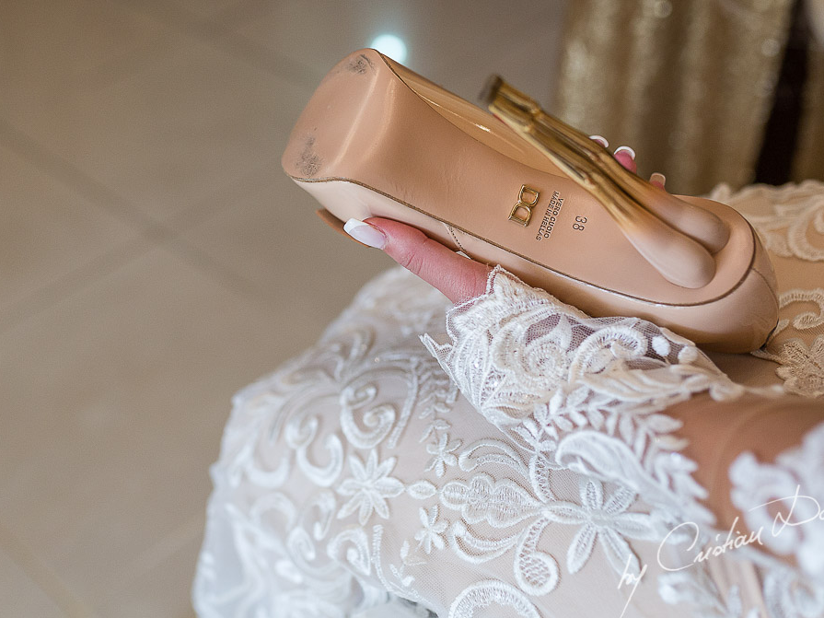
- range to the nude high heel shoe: 0.48 m
